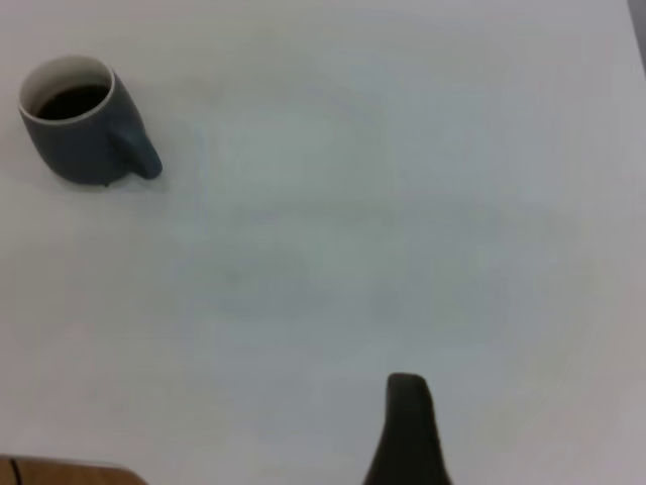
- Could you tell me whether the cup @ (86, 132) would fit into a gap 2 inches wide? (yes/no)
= No.
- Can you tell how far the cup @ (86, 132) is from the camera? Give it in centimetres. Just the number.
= 51.1
